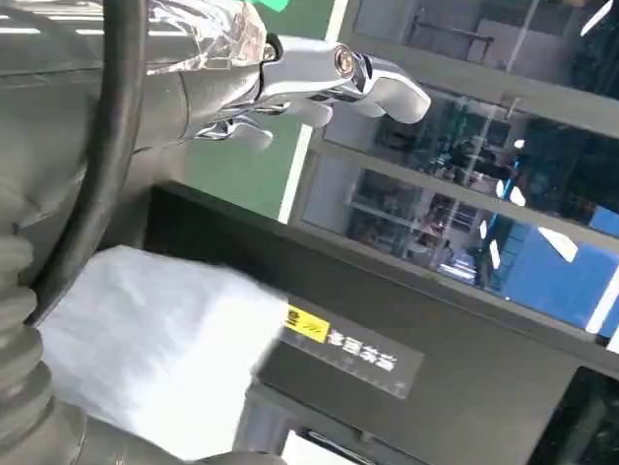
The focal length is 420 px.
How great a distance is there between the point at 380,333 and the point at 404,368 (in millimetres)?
37

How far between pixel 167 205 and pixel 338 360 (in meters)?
0.227

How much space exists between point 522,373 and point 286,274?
0.216 metres

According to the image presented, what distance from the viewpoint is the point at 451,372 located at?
351mm

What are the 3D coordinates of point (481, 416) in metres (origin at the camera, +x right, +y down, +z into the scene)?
(0.145, 0.155, 0.347)

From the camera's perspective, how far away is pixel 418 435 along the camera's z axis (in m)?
0.369

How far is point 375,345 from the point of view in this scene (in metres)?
0.373

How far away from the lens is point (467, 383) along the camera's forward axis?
34.7 cm

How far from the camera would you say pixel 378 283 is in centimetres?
36.5

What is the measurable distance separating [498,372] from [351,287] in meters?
0.139

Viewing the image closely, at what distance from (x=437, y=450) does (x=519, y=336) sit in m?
0.128

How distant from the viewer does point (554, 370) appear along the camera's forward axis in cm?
32.2

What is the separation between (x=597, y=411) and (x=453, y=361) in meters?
0.112

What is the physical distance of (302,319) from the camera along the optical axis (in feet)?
1.295

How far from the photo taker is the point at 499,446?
34.5 cm

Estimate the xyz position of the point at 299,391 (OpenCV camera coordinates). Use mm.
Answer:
(-9, 154, 407)

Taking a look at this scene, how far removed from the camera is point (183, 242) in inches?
16.93

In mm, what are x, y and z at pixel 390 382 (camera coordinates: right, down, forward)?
(72, 134, 372)
